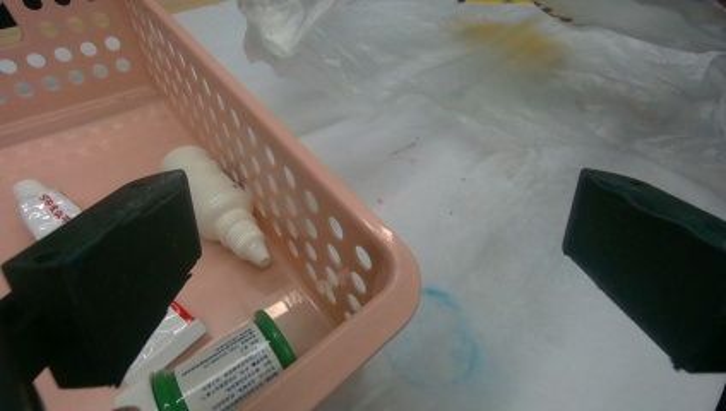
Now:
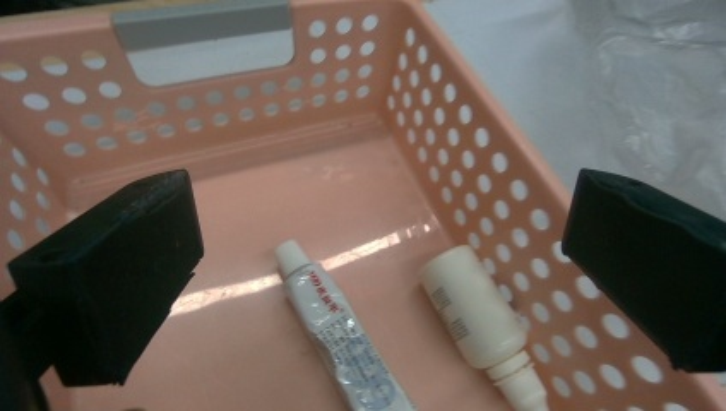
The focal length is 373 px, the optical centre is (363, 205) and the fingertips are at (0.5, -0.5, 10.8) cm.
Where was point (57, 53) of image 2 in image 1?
out of view
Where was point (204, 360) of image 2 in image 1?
out of view
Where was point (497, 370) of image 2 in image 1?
[217, 227]
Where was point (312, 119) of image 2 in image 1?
[79, 96]
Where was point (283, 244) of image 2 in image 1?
[18, 183]
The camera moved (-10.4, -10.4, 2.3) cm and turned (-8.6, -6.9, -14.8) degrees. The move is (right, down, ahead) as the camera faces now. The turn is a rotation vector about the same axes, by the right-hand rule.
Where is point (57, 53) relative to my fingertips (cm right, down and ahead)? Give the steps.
Match in image 1: out of view, so can't triangulate
Depth by eye ~ 15.8 cm
Right of the camera ~ -13.1 cm
Down from the camera ~ -6.5 cm
Offset = (right, down, depth) - fingertips = (-13.1, -6.5, 15.8) - (0.5, -0.5, 10.8) = (-13.6, -6.0, 5.0) cm
Would closing now pinch that exact spot? no
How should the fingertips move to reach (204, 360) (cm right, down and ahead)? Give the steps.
Match in image 1: out of view, so can't triangulate
Depth by eye ~ 16.9 cm
Right of the camera = (x - centre x) * depth / focal length = (204 - 363) * 16.9 / 373 = -7.2 cm
Down from the camera = (y - centre y) * depth / focal length = (360 - 205) * 16.9 / 373 = 7.0 cm
Offset = (right, down, depth) - fingertips = (-7.2, 7.0, 16.9) - (0.5, -0.5, 10.8) = (-7.7, 7.5, 6.1) cm
Would closing now pinch that exact spot? no
